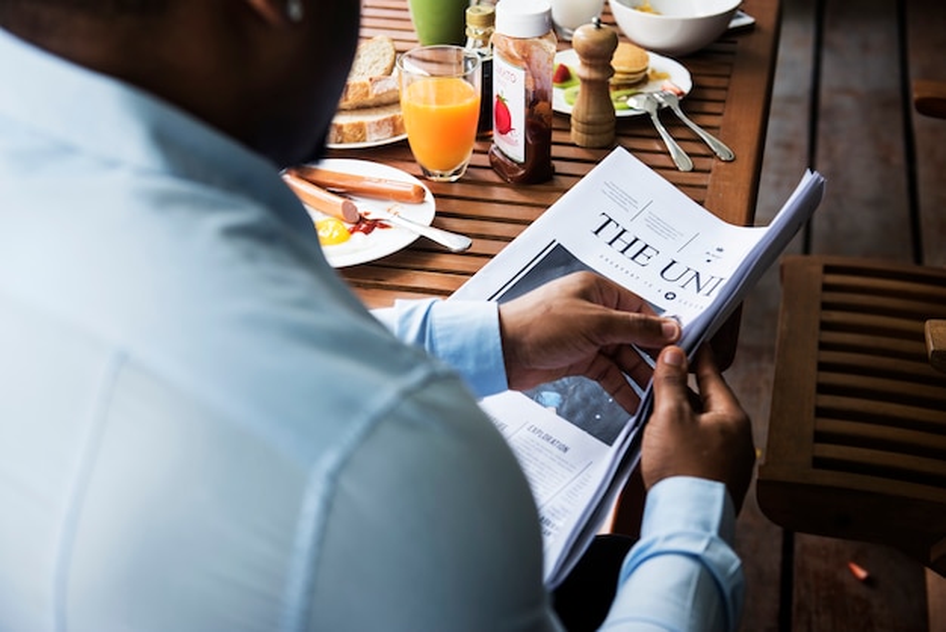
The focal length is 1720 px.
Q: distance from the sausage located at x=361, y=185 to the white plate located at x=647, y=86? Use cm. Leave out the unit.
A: 41
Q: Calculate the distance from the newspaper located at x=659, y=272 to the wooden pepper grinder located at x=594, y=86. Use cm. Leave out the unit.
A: 30
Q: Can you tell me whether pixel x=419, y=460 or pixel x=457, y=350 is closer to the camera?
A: pixel x=419, y=460
